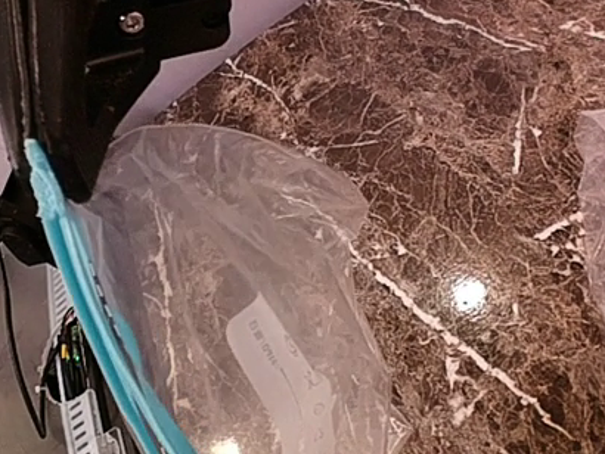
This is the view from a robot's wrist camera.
Question: How far is the spot at 3,261 from where the picture was taken (cm)? Answer in a sentence.
Answer: The camera is separated from the spot at 3,261 by 63 cm.

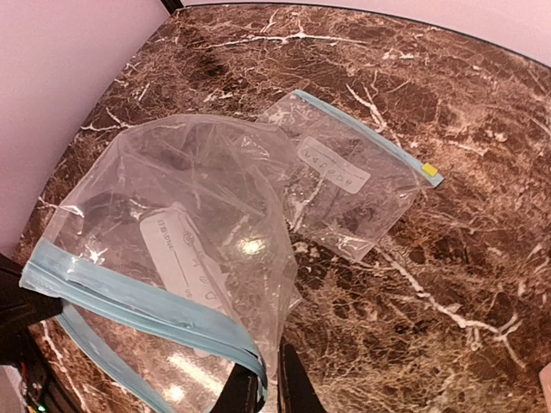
Question: How far is the spot at 21,92 from where the picture was taken (cm)? Answer in a sentence.
Answer: The camera is separated from the spot at 21,92 by 38 cm.

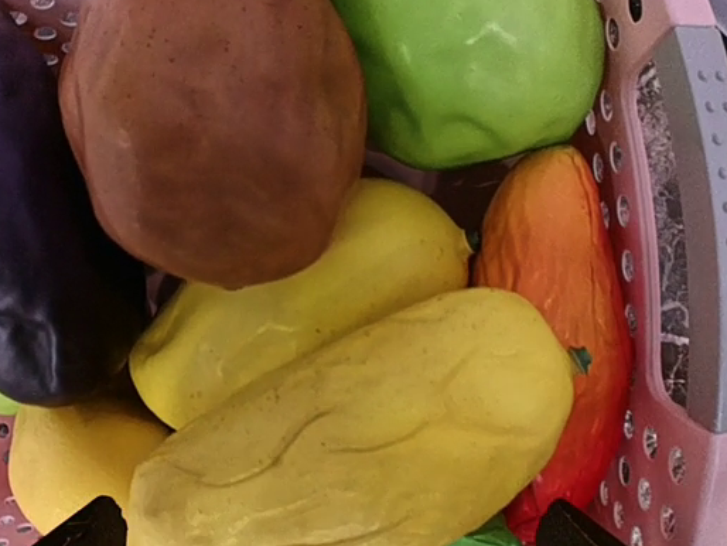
Question: How far is the spot at 194,485 from where the picture was taken (cm)? Answer in a sentence.
Answer: The camera is separated from the spot at 194,485 by 9 cm.

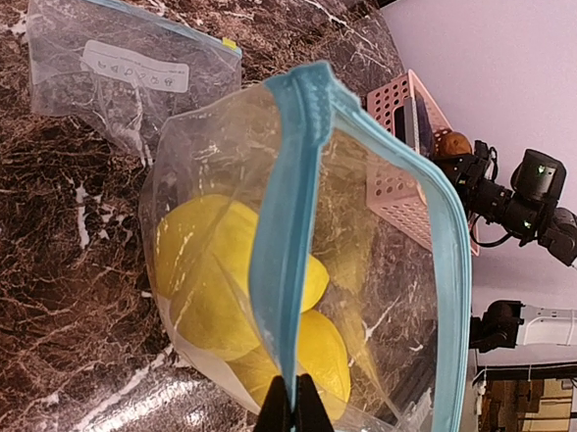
Question: How far is the spot at 73,109 from where the picture was taken (cm)? Answer in a sentence.
Answer: The camera is separated from the spot at 73,109 by 18 cm.

